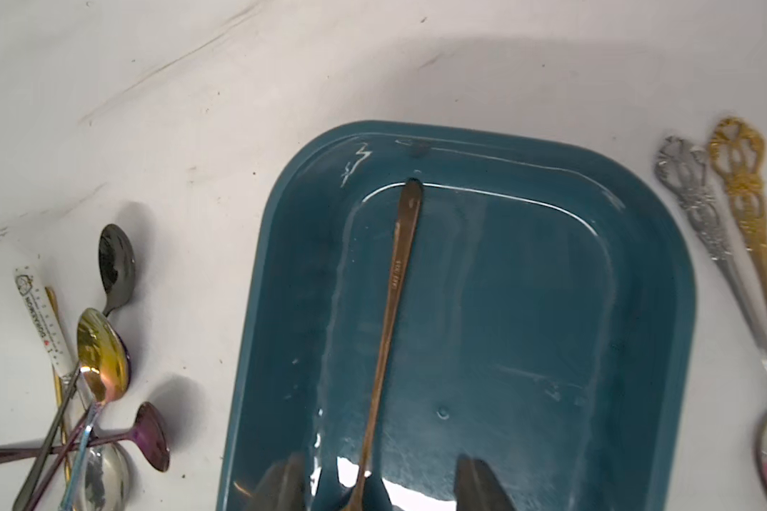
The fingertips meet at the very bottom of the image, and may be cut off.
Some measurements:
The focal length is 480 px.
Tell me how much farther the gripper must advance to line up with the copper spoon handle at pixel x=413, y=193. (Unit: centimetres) approximately 16.4cm
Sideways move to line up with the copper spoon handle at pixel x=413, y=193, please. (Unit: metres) 0.016m right
